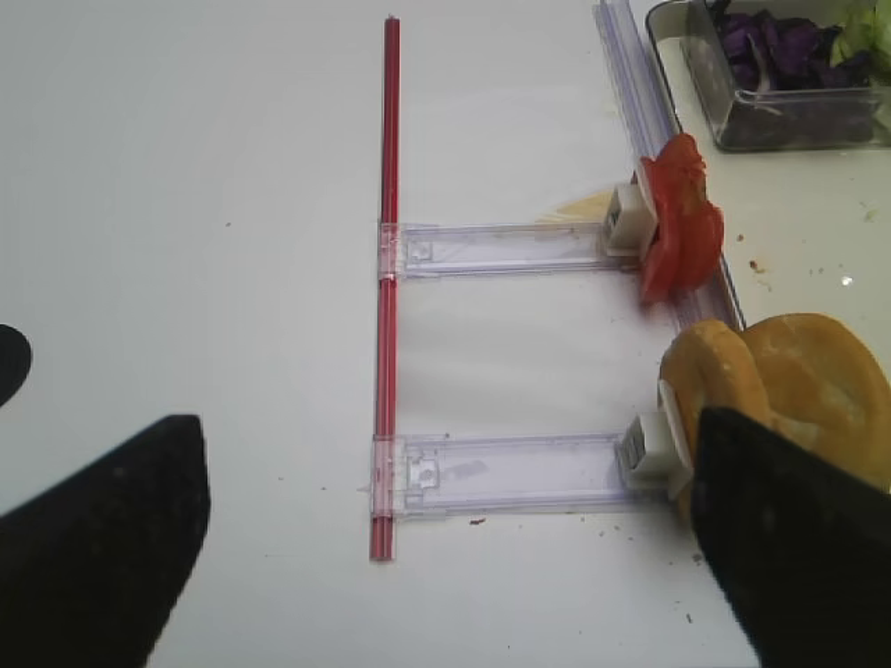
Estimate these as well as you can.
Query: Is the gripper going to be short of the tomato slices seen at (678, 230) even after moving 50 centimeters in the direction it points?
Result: No.
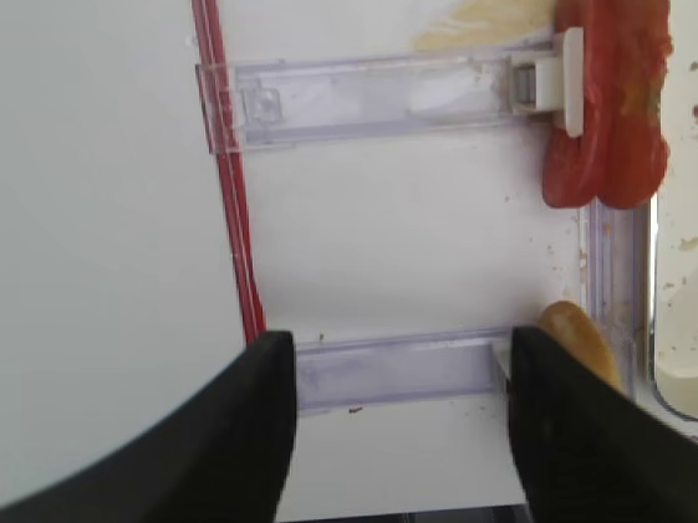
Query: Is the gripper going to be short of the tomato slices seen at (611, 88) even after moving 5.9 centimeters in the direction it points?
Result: Yes.
